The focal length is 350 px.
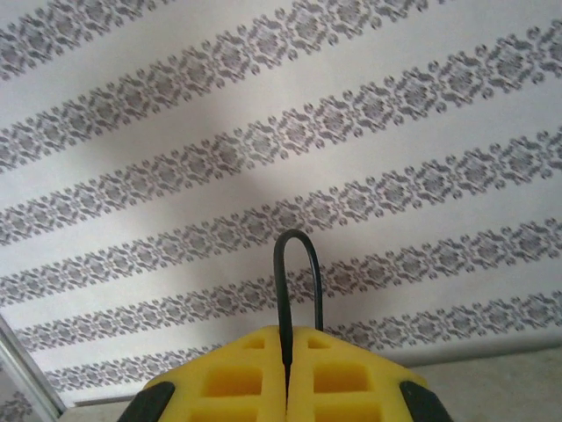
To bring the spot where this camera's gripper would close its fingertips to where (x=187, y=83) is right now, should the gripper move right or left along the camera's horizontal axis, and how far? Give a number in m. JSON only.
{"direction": "left", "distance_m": 0.148}

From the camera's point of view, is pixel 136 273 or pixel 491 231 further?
pixel 136 273

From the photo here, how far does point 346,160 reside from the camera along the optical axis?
53.9 centimetres

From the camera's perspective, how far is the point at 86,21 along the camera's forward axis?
53.1 centimetres

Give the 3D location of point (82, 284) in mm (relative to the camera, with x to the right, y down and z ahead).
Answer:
(-424, 148, 730)

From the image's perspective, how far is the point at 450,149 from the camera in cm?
50.4

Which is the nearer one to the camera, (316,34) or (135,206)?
(316,34)

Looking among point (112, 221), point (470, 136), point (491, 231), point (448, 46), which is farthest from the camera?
point (112, 221)

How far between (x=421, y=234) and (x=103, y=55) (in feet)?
1.93

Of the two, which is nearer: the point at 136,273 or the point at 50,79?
the point at 50,79

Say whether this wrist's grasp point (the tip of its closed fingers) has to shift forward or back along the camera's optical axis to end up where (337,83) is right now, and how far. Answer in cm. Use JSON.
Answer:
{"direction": "forward", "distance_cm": 40.7}

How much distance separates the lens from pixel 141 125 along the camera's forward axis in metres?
0.58

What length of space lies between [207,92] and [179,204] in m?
0.20

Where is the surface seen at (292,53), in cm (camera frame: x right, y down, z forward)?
(1.7, -23.3, 49.7)

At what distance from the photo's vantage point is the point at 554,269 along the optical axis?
0.54 m

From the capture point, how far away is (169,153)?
1.932ft

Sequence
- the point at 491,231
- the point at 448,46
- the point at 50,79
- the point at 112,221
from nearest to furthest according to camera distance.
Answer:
the point at 448,46
the point at 491,231
the point at 50,79
the point at 112,221

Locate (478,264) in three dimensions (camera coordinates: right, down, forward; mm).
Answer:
(323, 81, 563)

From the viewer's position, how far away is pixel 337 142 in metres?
0.53

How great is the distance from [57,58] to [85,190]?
22.6 cm

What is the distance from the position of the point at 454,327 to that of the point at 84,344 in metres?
0.80

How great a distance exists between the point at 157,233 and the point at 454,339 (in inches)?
22.90

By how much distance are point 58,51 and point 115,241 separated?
34.1 centimetres

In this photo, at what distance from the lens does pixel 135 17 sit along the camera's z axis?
0.52 metres

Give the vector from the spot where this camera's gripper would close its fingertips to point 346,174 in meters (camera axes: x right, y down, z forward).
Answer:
(0.103, -0.099, 0.454)

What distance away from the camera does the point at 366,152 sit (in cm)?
52.9

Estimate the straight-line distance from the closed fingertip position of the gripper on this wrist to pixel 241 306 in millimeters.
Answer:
610
